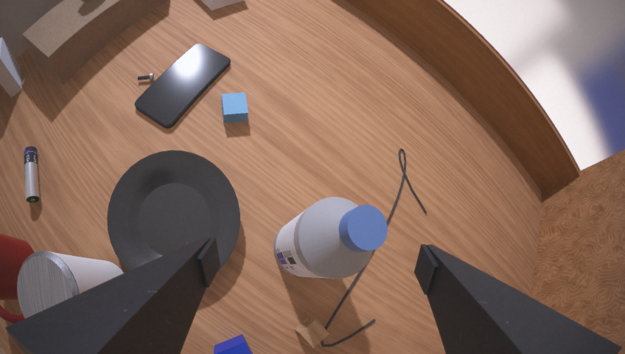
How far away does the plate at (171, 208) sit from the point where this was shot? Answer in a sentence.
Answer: The distance from the camera to the plate at (171, 208) comes out to 26 cm.
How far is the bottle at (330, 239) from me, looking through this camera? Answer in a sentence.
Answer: The z-distance from the camera to the bottle at (330, 239) is 18 cm.
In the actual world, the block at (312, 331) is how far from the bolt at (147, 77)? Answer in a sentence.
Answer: Measured in 3D, the distance from the block at (312, 331) to the bolt at (147, 77) is 38 cm.
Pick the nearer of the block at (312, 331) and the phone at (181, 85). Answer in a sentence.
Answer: Of the block at (312, 331) and the phone at (181, 85), the shallower in depth is the block.
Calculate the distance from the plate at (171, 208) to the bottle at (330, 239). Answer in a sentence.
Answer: The plate at (171, 208) and the bottle at (330, 239) are 19 cm apart.
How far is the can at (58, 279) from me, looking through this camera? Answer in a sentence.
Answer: Judging by eye, the can at (58, 279) is 11 cm from the camera.
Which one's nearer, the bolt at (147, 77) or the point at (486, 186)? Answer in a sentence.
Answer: Measured from the camera, the closer of the bolt at (147, 77) and the point at (486, 186) is the bolt at (147, 77).
